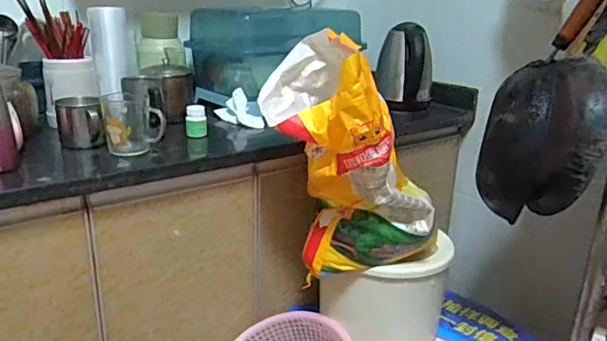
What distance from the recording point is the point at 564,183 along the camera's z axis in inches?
31.65

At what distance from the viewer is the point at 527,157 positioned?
83.8 centimetres

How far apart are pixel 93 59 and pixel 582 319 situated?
114.4 centimetres

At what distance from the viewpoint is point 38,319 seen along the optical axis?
88.8cm

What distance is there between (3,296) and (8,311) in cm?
3.0

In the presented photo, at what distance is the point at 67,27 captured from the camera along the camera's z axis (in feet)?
3.632

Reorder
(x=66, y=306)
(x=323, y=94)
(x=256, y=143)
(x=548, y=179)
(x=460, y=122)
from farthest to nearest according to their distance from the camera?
(x=460, y=122) > (x=256, y=143) > (x=323, y=94) > (x=66, y=306) > (x=548, y=179)

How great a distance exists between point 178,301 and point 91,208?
28.5 centimetres

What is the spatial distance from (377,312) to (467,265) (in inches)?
24.87

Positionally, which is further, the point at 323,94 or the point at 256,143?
the point at 256,143

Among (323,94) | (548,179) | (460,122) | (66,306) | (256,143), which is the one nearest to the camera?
(548,179)

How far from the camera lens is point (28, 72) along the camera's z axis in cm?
114.9

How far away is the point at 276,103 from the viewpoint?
95.7cm

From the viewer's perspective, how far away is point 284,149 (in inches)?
40.62

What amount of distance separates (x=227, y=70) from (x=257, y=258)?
50.2cm

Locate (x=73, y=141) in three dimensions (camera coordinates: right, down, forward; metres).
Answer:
(-0.446, -0.057, 0.992)

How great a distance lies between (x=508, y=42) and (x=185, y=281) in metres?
0.919

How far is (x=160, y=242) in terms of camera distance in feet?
3.255

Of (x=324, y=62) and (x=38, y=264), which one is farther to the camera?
(x=324, y=62)

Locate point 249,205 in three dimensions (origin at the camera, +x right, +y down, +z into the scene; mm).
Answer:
(-116, 75, 1099)

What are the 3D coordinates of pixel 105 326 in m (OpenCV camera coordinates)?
(-0.375, 0.295, 0.969)

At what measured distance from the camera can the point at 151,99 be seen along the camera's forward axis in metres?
1.013

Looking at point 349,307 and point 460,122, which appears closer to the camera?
point 349,307
